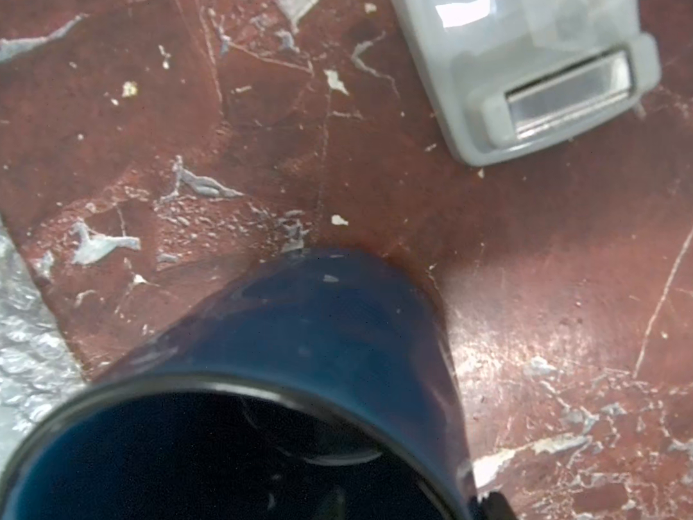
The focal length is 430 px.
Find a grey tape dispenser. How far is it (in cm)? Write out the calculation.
Pixel: (532, 22)
Opposite edges: (403, 29), (637, 0)
Apparent size = sqrt((637 - 403)**2 + (29 - 0)**2) = 236 px
Actual size ~ 5.5 cm
Distance = focal length * actual size / apparent size = 430 * 5.5 / 236 = 10.0 cm
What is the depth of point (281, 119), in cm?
13.7
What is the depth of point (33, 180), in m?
0.146
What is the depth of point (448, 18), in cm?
10.1
